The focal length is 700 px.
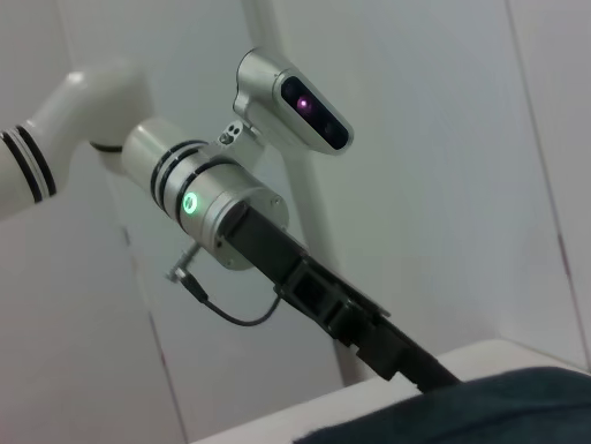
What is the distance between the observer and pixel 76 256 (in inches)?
61.67

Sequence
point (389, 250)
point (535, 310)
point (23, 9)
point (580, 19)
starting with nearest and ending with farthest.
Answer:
1. point (580, 19)
2. point (535, 310)
3. point (389, 250)
4. point (23, 9)

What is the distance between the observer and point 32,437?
1582 millimetres

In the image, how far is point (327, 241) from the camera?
4.781 feet

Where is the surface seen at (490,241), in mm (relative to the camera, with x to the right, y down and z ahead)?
(234, 23, 850)

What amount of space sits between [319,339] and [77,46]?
858mm

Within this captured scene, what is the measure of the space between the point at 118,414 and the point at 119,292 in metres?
0.286

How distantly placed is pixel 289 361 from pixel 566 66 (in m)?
1.163

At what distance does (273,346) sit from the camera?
5.416 ft

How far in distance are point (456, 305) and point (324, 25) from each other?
0.497m

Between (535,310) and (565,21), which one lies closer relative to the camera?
(565,21)

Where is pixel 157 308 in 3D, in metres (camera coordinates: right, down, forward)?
(-0.318, 0.199, 1.604)

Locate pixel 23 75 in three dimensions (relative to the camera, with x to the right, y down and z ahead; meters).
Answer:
(-0.591, -0.319, 1.507)

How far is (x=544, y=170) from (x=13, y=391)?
1.294 m

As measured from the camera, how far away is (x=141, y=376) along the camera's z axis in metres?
1.622

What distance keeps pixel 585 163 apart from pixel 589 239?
7.7cm

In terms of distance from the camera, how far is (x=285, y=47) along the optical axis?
4.492 ft

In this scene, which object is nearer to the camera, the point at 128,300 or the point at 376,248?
the point at 376,248

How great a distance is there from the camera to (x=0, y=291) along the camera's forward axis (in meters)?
1.537

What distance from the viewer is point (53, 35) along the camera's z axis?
1503 millimetres

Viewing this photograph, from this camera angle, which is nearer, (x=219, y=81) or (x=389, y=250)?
(x=389, y=250)

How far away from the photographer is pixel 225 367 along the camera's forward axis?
5.404ft

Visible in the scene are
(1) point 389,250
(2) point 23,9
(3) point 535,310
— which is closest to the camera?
(3) point 535,310
